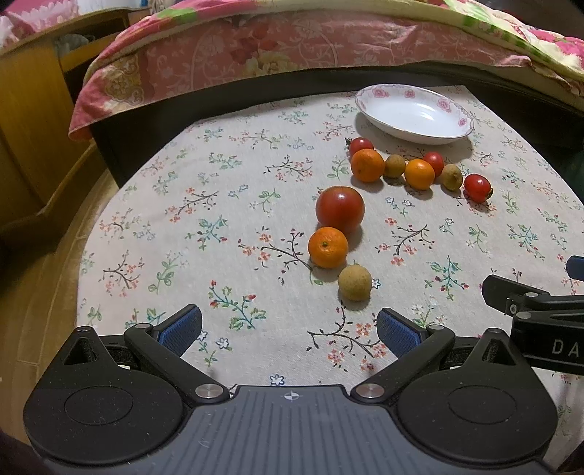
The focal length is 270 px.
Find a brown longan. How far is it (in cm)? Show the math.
Pixel: (355, 282)
Edges: (355, 263), (355, 302)
Apparent span = 302 − 263 = 39 px
True span ≈ 2.8 cm
Distance = focal length × true span / apparent span = 270 × 2.8 / 39 = 19.4 cm
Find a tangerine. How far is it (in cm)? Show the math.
Pixel: (327, 247)
Edges: (325, 269), (330, 227)
Apparent span = √((330 − 325)² + (269 − 227)²) = 42 px
True span ≈ 3.2 cm
Distance = focal length × true span / apparent span = 270 × 3.2 / 42 = 20.6 cm
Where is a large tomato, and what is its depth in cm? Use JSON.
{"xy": [339, 209], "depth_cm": 21.3}
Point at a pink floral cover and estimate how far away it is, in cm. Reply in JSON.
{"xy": [256, 55], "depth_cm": 35.8}
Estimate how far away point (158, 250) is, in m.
0.243
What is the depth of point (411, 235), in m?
0.230
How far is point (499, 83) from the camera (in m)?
0.402
